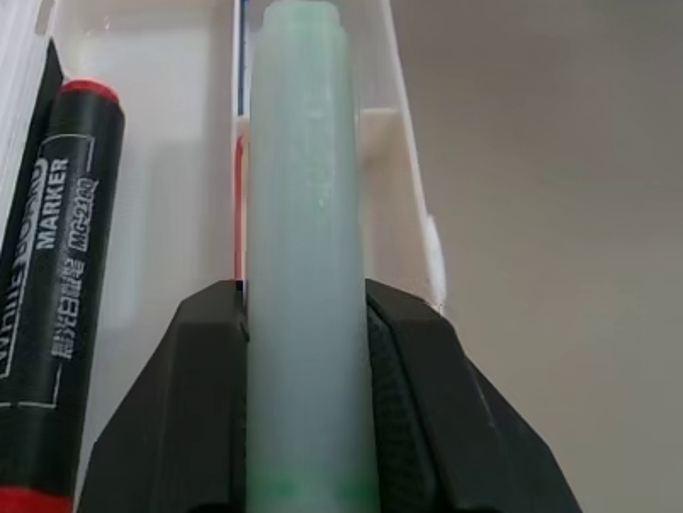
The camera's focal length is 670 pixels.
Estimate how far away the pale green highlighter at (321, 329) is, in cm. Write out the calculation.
Physical size ≈ 1.4 cm
Opposite edges: (248, 329), (366, 329)
Size in the image = 366 − 248 = 118 px
Depth = focal length × physical size ÷ size in the image = 670 × 1.4 ÷ 118 = 7.9 cm
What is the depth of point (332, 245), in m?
0.086
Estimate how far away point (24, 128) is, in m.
0.151
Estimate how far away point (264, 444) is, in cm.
7.4
